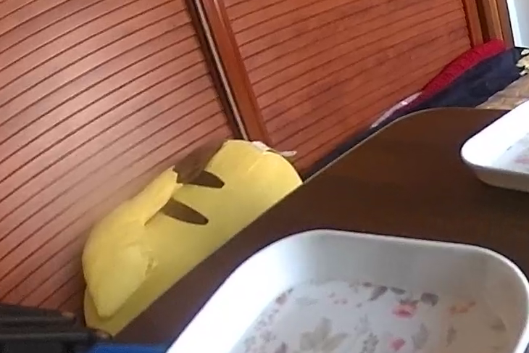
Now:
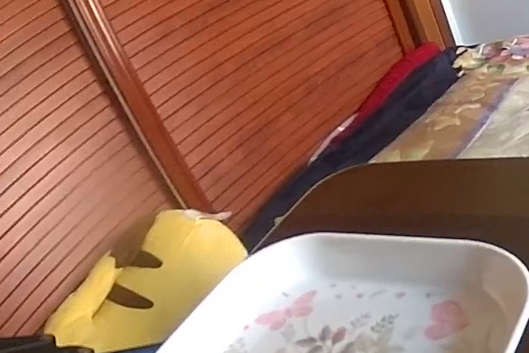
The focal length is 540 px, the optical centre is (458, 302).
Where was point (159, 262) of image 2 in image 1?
[220, 183]
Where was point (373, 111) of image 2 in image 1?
[438, 91]
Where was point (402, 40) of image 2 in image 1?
[472, 33]
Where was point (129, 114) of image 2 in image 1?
[212, 47]
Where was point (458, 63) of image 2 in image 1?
[522, 63]
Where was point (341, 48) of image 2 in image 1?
[416, 28]
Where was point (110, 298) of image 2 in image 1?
[164, 211]
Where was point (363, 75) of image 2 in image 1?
[432, 58]
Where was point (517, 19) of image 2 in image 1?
out of view
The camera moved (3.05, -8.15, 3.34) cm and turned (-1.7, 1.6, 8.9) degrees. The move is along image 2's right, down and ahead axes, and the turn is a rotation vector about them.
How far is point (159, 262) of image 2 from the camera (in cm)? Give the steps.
Same point in image 1: (220, 183)
Lens distortion: too large to triangulate
Estimated depth: about 67.0 cm
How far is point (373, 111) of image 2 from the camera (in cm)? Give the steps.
Same point in image 1: (438, 91)
Lens distortion: too large to triangulate
Estimated depth: about 110.4 cm
